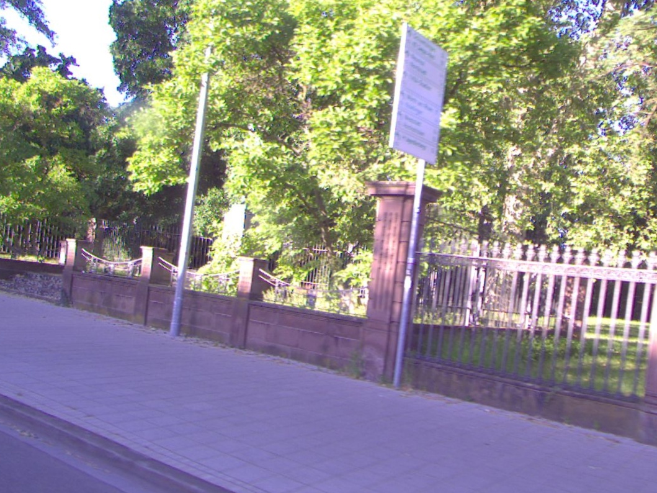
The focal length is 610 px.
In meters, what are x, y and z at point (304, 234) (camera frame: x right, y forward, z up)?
(-0.49, 14.14, 0.24)

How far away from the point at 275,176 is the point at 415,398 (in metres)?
5.23

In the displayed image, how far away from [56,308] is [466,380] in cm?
1008

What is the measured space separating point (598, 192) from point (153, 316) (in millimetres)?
15433

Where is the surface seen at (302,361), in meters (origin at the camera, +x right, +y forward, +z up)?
(-0.39, 9.78, -1.77)

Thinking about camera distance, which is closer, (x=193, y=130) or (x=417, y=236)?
(x=417, y=236)

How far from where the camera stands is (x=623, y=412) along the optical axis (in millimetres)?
6448

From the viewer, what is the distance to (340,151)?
32.0ft

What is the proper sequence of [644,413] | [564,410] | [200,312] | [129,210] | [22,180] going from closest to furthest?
1. [644,413]
2. [564,410]
3. [200,312]
4. [22,180]
5. [129,210]

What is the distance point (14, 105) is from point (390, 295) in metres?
17.8

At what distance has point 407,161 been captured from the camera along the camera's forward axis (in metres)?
9.95

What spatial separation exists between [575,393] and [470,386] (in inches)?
56.0

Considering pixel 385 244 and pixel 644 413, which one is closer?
pixel 644 413

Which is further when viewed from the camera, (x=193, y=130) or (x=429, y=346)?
(x=193, y=130)

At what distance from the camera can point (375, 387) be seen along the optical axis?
8.23 meters

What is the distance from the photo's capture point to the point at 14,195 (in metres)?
21.5

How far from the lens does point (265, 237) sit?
51.2ft

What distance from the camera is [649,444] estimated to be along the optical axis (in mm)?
6080

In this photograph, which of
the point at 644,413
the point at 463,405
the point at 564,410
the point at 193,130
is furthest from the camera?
the point at 193,130

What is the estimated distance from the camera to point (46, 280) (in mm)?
17948

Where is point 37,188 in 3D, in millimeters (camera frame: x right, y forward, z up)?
(-9392, 21762, 1738)

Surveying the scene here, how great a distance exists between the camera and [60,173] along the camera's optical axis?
1058 inches

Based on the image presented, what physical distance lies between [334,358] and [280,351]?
3.80 feet
